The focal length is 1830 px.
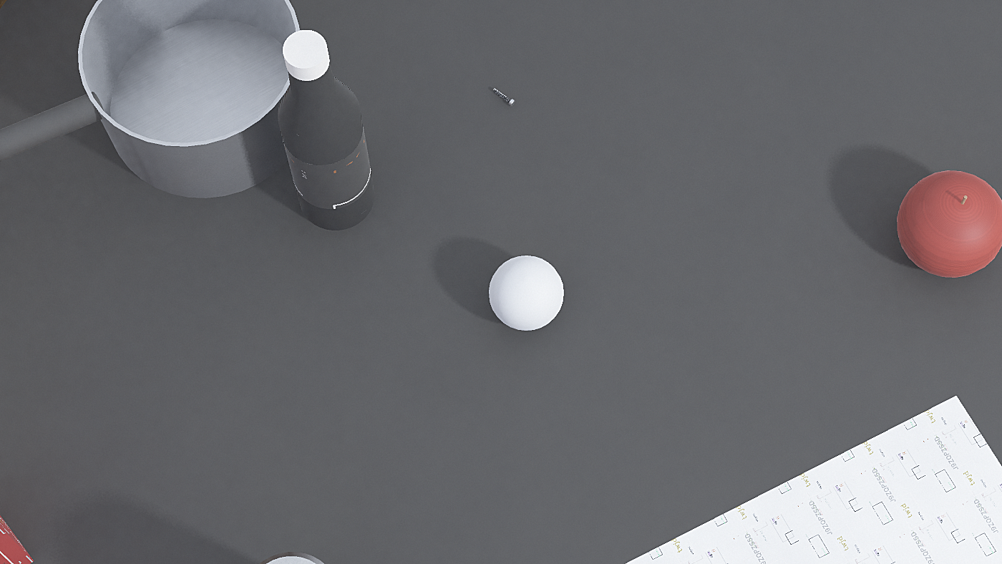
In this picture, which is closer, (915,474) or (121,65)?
(915,474)

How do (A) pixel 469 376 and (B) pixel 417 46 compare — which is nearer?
(A) pixel 469 376

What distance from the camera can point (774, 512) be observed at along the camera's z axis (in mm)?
1348

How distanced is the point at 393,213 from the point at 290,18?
0.563 feet

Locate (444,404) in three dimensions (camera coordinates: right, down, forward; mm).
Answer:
(-42, 92, 1384)

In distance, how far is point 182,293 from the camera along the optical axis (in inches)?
55.98

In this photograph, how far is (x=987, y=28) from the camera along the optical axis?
150.5cm

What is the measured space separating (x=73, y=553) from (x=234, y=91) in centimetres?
39.3

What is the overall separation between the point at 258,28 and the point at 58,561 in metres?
0.463

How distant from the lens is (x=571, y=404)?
1383 millimetres

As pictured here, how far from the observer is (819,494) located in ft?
4.440

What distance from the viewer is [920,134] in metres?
1.468

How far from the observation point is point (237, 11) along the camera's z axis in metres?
1.496

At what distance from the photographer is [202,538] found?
1.346 metres

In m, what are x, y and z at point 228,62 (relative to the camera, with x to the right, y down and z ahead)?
(-0.223, -0.179, 1.496)

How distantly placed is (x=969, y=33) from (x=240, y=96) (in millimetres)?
598

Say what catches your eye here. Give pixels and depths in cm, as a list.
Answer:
- ball (526, 293): 136.0 cm
